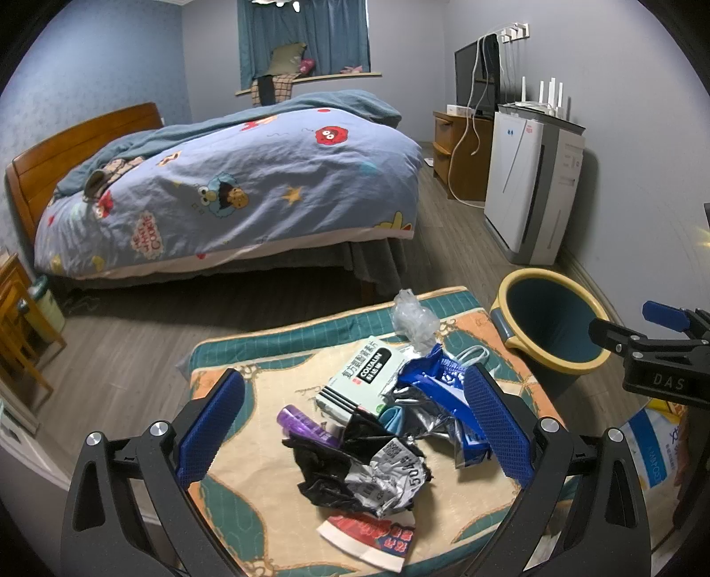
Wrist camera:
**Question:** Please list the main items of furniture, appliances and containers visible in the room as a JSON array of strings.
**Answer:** ["bed", "television", "wooden cabinet", "air purifier", "router", "bin"]

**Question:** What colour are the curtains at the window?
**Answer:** Blue

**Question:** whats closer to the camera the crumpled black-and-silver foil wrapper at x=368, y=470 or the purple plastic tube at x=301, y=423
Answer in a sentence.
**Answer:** Pretty sure it's the crumpled black-and-silver foil wrapper.

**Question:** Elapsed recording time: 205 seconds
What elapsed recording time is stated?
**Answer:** 205 seconds

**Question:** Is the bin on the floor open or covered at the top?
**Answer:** Open

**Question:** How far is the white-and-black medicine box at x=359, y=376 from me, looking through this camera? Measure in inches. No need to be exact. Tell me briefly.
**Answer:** Roughly 13 inches.

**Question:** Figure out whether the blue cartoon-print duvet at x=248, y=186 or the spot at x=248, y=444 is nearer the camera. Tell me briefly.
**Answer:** The spot at x=248, y=444.

